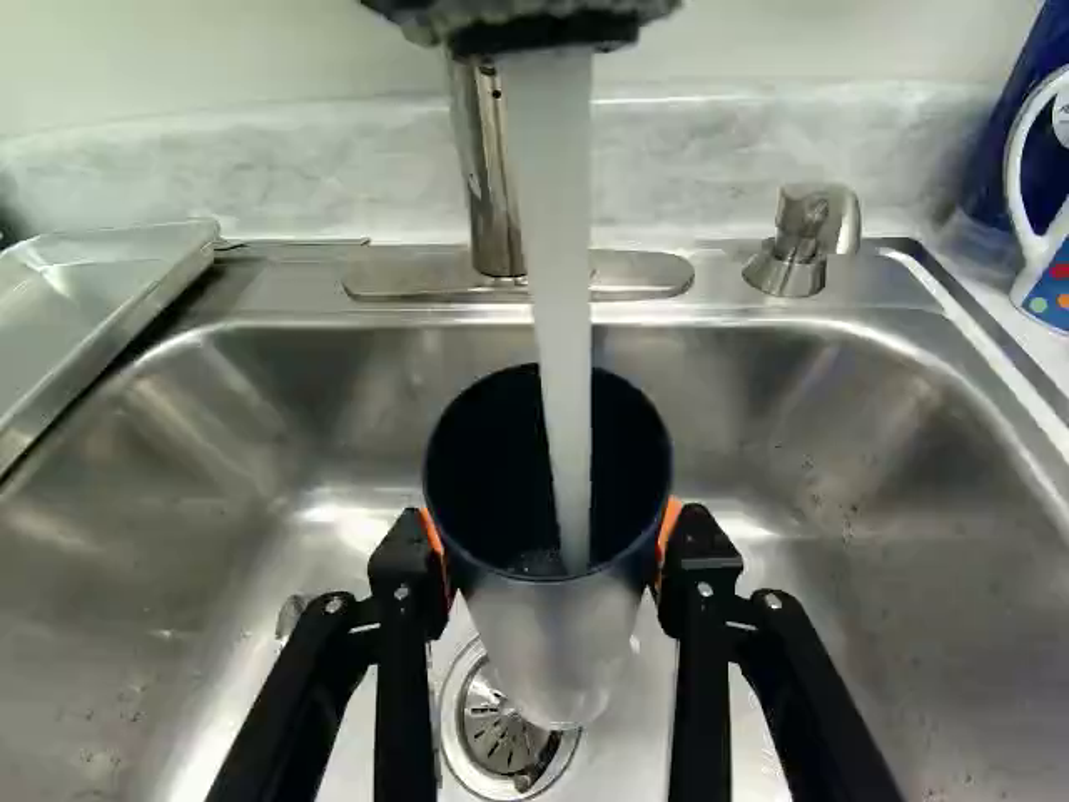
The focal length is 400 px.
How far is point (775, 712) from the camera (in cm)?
10.5
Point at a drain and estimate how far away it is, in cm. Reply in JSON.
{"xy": [503, 759], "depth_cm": 29.5}
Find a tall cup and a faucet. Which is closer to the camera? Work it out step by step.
Tall cup: at (555, 627), depth ≈ 10.8 cm
Faucet: at (807, 229), depth ≈ 23.7 cm
Compare the depths: 10.8 < 23.7
Answer: tall cup
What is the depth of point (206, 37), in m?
0.279
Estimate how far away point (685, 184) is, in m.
0.313
